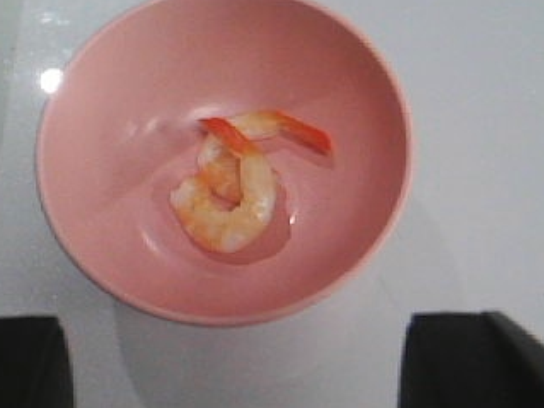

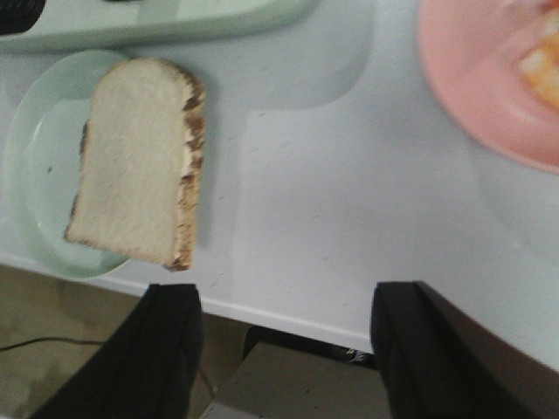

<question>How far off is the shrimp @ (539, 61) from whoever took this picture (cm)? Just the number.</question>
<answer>21.6</answer>
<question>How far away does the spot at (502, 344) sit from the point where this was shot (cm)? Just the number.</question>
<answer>8.1</answer>
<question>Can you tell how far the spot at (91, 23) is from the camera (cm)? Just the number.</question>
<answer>29.6</answer>
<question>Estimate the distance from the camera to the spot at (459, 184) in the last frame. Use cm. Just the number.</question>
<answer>24.2</answer>
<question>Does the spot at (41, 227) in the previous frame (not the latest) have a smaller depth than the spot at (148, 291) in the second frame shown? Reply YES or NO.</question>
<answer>NO</answer>
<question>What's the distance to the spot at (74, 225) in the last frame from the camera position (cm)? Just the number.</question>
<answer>32.2</answer>
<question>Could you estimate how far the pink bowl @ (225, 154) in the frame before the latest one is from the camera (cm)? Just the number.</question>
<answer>34.0</answer>
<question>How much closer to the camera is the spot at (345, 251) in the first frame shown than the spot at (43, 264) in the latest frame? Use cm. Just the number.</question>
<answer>4.9</answer>
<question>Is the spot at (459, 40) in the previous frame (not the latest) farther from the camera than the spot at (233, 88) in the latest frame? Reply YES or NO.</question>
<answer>YES</answer>
